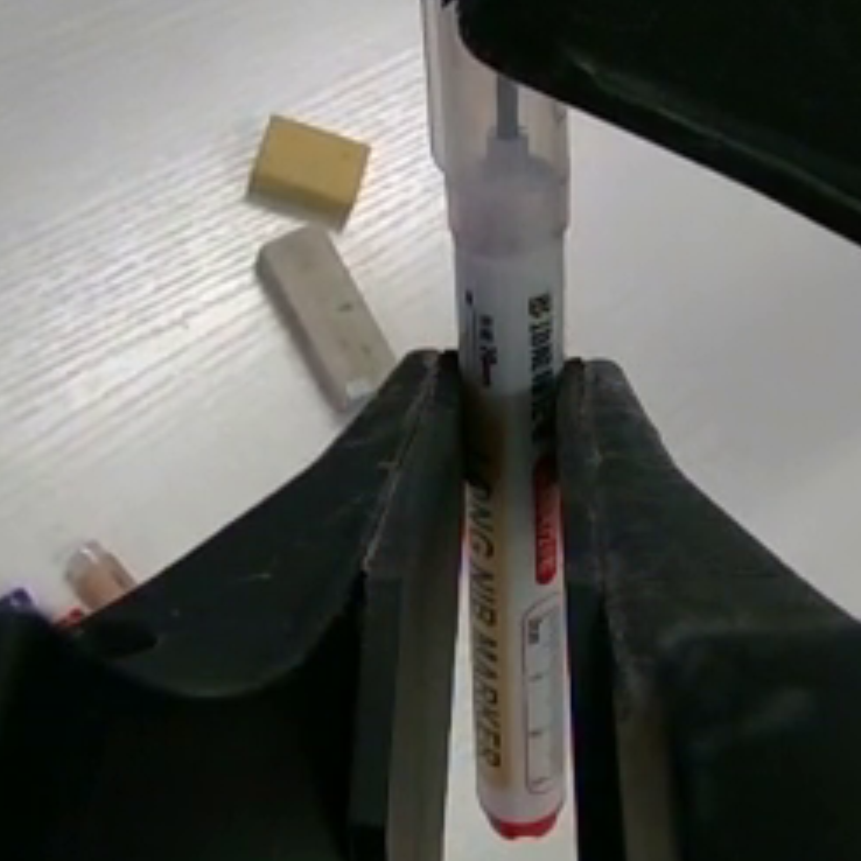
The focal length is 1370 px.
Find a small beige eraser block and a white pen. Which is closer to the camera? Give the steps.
Small beige eraser block: pixel (309, 173), depth ≈ 41.4 cm
White pen: pixel (516, 250), depth ≈ 13.2 cm
Depths: 13.2 < 41.4
Closer to the camera: white pen
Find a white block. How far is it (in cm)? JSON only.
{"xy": [327, 320], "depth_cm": 39.9}
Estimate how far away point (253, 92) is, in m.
0.431
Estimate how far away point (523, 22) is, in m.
0.116
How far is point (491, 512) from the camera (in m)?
0.147
